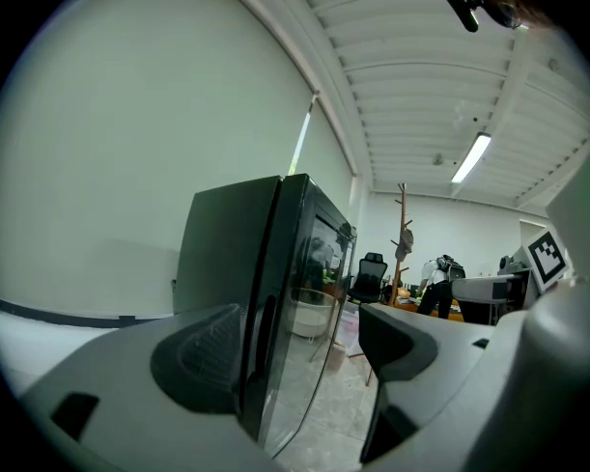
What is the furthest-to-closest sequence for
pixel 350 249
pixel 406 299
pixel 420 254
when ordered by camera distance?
pixel 420 254, pixel 406 299, pixel 350 249

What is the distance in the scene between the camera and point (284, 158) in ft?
3.422

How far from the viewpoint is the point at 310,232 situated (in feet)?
0.640

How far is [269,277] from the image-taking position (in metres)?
0.172

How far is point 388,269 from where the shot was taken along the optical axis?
2.884 metres

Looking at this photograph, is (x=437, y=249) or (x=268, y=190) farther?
(x=437, y=249)

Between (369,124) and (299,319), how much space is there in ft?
8.441

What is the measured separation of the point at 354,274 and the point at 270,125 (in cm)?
277.8

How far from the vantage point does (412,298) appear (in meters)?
2.243

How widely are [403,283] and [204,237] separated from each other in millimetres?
3662

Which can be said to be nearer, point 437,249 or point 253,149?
point 253,149

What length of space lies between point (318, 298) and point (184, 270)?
1.119ft

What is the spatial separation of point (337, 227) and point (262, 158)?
0.823 metres

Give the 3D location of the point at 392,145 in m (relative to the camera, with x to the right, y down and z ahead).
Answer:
(1.630, -1.537, 1.924)

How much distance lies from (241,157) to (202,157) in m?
0.236

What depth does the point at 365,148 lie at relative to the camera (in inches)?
84.71

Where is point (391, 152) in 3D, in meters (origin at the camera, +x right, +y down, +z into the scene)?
(1.730, -1.506, 2.109)

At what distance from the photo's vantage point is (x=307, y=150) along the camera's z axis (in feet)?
4.157

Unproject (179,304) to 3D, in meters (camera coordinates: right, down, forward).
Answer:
(-0.331, 0.195, 0.335)

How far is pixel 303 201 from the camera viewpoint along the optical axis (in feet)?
0.564

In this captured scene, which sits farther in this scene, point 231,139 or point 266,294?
point 231,139

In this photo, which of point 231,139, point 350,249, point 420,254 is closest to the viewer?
point 350,249

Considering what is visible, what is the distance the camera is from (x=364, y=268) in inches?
97.91
